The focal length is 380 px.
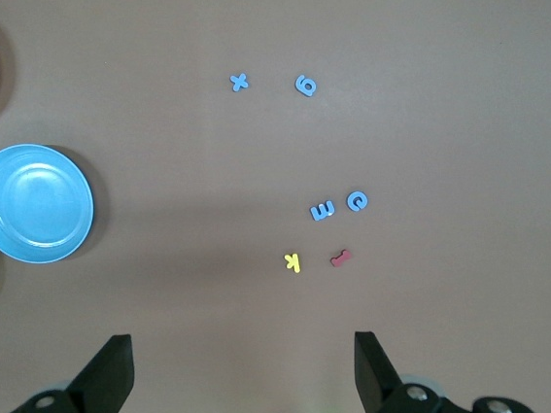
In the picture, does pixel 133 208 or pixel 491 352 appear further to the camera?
pixel 491 352

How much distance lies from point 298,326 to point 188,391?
0.241 metres

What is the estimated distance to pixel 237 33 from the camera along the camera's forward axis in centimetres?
58.5

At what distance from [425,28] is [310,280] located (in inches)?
17.55

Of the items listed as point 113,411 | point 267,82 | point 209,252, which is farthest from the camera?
point 209,252

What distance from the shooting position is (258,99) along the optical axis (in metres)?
0.602

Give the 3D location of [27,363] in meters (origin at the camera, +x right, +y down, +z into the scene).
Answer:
(-0.456, 0.290, 0.680)

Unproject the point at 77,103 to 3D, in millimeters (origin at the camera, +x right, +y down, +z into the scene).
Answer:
(-324, -168, 602)

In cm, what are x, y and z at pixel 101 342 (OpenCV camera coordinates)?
(-31.4, 24.6, 67.2)

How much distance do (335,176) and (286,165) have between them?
0.084 metres

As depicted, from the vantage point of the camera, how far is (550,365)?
0.681 meters

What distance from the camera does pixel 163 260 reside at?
2.122 feet

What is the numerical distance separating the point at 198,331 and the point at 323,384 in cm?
24.6

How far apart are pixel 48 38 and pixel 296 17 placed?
1.302ft

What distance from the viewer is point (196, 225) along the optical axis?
0.637m

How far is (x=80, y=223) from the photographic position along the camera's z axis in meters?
0.620

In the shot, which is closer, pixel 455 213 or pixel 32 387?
pixel 455 213

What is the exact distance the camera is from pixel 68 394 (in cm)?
11.0

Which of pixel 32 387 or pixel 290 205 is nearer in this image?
pixel 290 205

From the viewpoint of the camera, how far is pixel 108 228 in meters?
0.637

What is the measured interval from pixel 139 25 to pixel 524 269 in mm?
756

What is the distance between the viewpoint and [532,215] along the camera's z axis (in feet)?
2.080

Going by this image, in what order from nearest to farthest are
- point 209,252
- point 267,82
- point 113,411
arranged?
point 113,411
point 267,82
point 209,252
